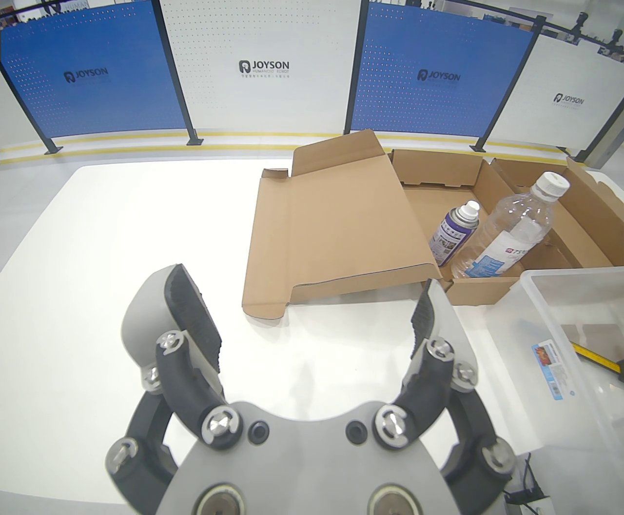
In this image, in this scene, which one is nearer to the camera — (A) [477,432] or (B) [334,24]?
(A) [477,432]

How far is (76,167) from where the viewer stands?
2.114m

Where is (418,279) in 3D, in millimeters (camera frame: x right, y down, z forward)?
(139, 15, 289)

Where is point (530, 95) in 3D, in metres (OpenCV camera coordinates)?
(2.051, -1.567, 1.908)

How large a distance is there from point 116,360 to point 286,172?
0.434 metres

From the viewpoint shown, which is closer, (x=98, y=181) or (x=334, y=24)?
(x=98, y=181)

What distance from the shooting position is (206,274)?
1.178ft

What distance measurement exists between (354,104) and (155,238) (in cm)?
222.9

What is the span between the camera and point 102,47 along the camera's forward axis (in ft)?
5.111

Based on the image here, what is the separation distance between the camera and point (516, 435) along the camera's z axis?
246mm

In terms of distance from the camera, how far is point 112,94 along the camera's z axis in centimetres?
182.9

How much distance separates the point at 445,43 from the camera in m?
1.639

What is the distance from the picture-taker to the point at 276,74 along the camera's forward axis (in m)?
1.816

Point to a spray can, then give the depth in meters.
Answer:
[457, 233], 0.323 meters

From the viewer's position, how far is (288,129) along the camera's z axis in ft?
7.130

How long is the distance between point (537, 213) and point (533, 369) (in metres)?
0.183

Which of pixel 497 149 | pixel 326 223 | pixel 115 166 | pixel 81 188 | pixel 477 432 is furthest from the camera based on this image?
pixel 497 149

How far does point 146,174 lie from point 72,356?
395 mm
